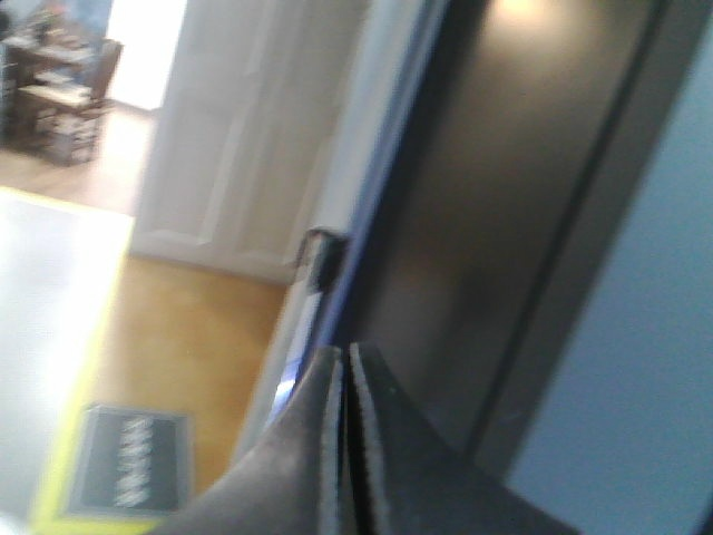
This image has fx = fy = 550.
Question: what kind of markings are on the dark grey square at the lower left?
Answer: it has blurry white markings on it.

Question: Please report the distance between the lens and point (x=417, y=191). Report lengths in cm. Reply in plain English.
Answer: Point (x=417, y=191) lies at roughly 103 centimetres from the camera.

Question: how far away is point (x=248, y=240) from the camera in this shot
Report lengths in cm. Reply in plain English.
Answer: Measured from the camera, point (x=248, y=240) is 312 centimetres away.

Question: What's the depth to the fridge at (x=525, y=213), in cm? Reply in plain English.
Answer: The scene depth at the fridge at (x=525, y=213) is 73 centimetres.

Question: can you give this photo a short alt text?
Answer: tilted indoor view past a dark gripper

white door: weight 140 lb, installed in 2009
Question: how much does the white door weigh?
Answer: the white door weighs 140 lb.

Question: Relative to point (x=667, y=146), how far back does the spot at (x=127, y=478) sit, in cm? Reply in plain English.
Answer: How much farther the spot at (x=127, y=478) is than point (x=667, y=146) from the camera: 88 centimetres.

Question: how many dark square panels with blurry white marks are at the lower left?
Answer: there's just one.

